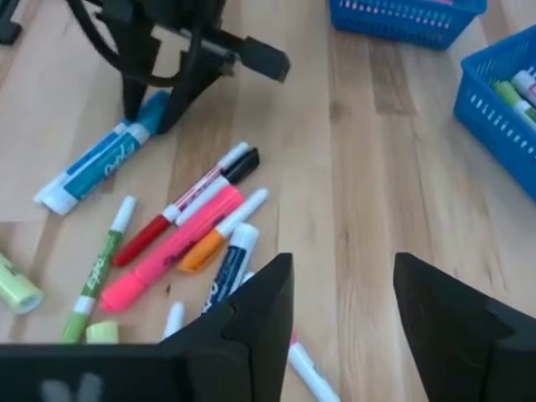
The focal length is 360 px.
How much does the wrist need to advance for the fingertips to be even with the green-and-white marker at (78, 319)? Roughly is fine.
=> Measured along the approach axis, the fingertips are short of the green-and-white marker at (78, 319) by 10 centimetres.
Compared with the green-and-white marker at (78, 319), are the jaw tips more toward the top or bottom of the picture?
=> The jaw tips are closer to the top edge than the green-and-white marker at (78, 319).
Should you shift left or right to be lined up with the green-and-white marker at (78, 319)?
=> Aligning the TCP with the green-and-white marker at (78, 319) requires a shift to the left.
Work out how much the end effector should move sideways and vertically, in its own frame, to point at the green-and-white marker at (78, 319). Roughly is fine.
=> To line the gripper up with the green-and-white marker at (78, 319) in its own frame, it should move 16 centimetres to the left and 10 centimetres down.
